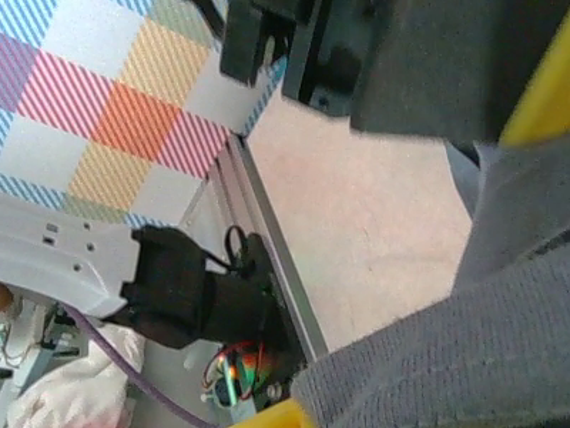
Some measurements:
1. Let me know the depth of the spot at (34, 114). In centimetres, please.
around 68.7 cm
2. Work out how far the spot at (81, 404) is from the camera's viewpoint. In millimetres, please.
around 691 mm
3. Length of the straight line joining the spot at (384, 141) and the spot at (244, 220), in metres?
around 0.235 m
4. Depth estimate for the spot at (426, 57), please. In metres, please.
around 0.118 m
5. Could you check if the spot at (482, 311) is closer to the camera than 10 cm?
yes
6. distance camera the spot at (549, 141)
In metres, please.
around 0.124 m
